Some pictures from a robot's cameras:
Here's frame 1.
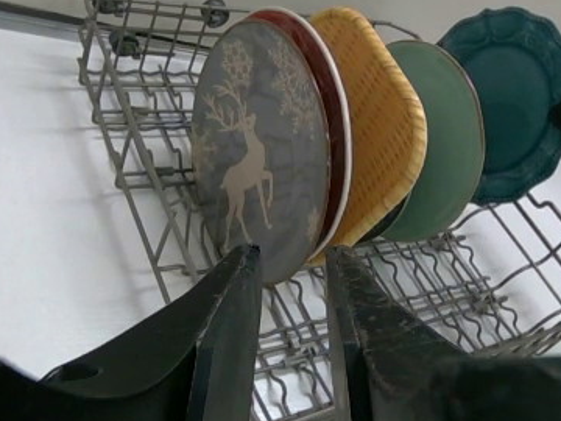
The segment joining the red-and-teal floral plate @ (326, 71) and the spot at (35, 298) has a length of 26.8 cm.
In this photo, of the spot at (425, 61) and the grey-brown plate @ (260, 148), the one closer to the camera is the grey-brown plate @ (260, 148).
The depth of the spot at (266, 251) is 47.7 cm.
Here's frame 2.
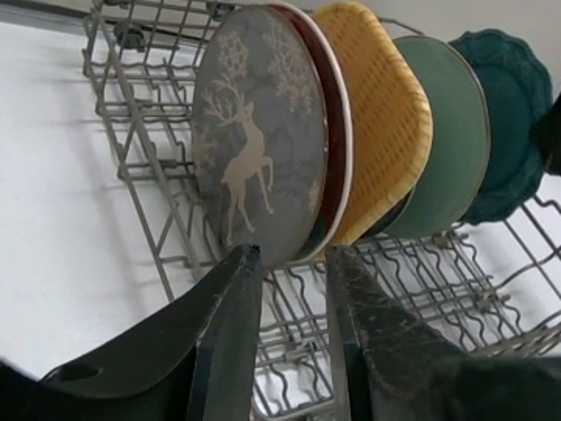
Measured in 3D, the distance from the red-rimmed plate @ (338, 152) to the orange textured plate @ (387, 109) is 8.0 cm.
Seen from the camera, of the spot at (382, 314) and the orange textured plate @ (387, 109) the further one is the orange textured plate @ (387, 109).
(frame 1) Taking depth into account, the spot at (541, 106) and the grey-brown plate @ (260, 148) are 28.8 cm apart.
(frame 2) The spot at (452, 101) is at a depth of 52.7 cm.
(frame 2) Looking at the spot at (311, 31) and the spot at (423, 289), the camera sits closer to the spot at (311, 31).
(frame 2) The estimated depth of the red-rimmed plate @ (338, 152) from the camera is 42.0 cm.
